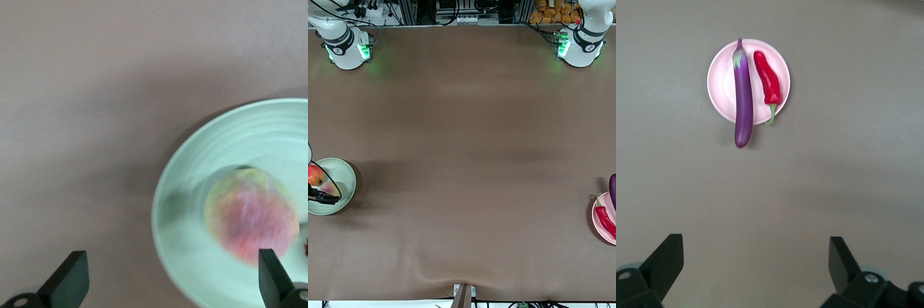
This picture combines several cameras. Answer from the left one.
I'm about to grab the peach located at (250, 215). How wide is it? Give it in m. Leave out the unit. 0.075
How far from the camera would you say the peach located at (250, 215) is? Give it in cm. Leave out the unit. 21.4
